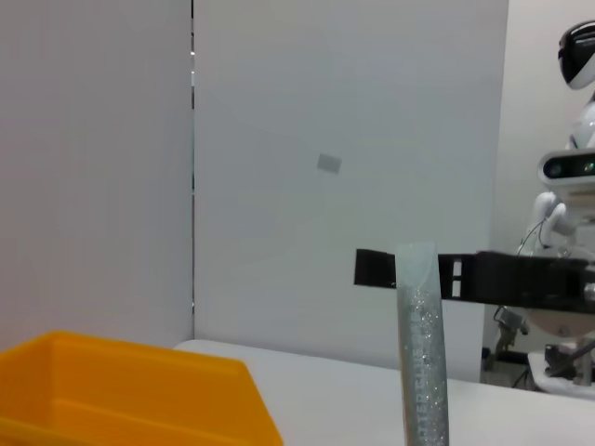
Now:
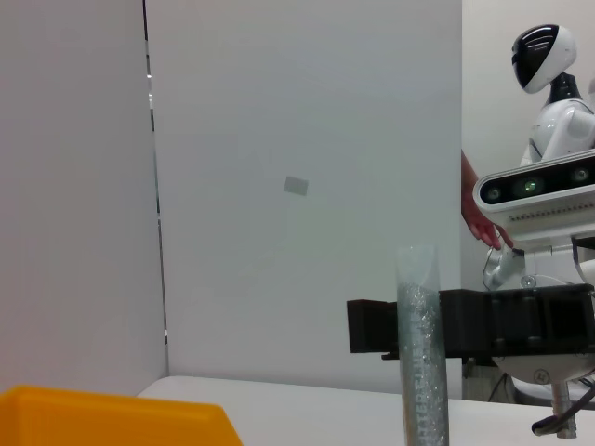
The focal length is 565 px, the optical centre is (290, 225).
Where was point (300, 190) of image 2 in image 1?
[333, 167]
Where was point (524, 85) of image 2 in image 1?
[569, 81]
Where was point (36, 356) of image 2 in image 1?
[71, 307]
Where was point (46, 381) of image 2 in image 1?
[79, 332]
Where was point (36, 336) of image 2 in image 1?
[72, 288]
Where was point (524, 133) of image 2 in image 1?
[565, 131]
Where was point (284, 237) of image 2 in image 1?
[313, 213]
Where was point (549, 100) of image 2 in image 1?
[592, 99]
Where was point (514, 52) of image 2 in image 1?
[561, 46]
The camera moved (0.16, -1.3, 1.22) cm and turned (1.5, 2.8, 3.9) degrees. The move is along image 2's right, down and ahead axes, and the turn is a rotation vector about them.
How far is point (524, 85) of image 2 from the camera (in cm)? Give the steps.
In image 1: (569, 81)
Lens distortion: small
With the camera's turn undone = (569, 81) rotated by (-1.5, -2.8, -3.9) degrees = (524, 82)
Parallax in y = 82 - 85 = -3 px, too small to triangulate
Depth by eye ≈ 187.9 cm
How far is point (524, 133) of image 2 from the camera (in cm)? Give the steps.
In image 1: (565, 131)
Lens distortion: small
With the camera's turn undone = (565, 131) rotated by (-1.5, -2.8, -3.9) degrees = (524, 131)
Parallax in y = 131 - 133 = -2 px, too small to triangulate
Depth by eye ≈ 230.0 cm
